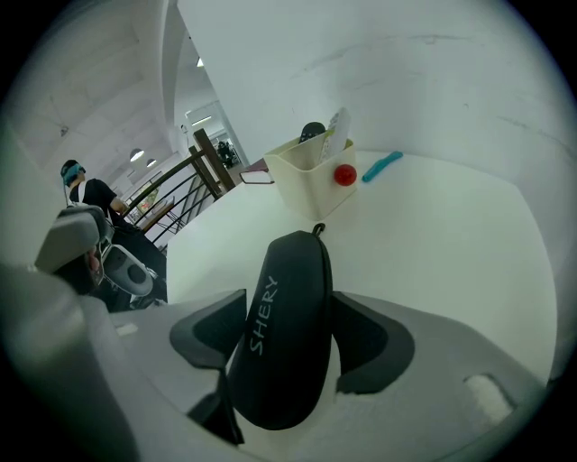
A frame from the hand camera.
Operator: Depth difference? the point at x=273, y=139 vs. the point at x=392, y=132. Give it in centimeters. A rough figure will do. Digits only.
Robot: 32
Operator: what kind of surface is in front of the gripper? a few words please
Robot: a plain white tabletop
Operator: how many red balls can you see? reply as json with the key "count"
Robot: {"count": 1}
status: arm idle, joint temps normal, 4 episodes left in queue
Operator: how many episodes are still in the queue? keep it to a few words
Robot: 4 episodes
Operator: Depth reading at the point at x=270, y=102 (centimeters)? A rough figure will do. Digits only.
Robot: 43
Operator: depth of the case seen at x=284, y=333
Give it in centimeters. A rough figure will do. Digits only.
Robot: 8
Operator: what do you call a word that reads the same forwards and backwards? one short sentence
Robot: it's called a palindrome.
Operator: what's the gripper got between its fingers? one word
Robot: case
